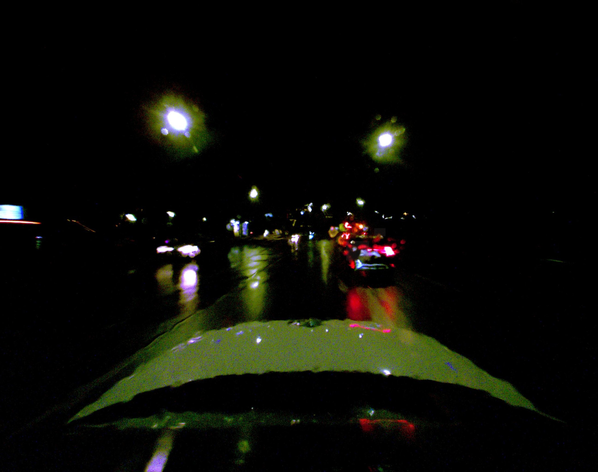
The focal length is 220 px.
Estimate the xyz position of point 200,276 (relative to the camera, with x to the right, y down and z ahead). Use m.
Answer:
(-3.91, 1.58, 8.48)

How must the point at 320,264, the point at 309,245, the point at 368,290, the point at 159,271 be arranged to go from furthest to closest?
the point at 309,245, the point at 320,264, the point at 159,271, the point at 368,290

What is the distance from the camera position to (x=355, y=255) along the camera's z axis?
757cm

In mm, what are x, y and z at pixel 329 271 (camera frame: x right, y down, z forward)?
(1157, 1586, 9832)

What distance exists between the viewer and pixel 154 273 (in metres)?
9.08

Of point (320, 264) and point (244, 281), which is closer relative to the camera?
point (244, 281)

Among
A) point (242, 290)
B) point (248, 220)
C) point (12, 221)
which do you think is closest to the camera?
point (242, 290)

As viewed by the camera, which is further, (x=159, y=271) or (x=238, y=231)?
(x=238, y=231)

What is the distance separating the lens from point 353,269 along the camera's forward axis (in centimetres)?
750

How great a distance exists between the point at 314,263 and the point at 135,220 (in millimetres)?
11367

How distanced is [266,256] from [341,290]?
432 inches

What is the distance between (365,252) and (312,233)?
48.5 metres

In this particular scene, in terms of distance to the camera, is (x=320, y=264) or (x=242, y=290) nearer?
(x=242, y=290)

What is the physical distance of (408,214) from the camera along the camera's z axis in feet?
66.5

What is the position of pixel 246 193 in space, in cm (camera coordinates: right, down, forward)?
(-993, -707, 3932)

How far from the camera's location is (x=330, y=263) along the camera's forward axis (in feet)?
41.8

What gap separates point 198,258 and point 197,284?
744cm

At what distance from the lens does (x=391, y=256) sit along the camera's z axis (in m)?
7.37

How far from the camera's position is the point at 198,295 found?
5.86m

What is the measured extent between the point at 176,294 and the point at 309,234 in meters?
50.3

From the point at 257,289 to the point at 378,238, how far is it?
14.1 ft

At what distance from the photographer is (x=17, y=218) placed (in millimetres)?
16538

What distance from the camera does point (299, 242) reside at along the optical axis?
185 feet
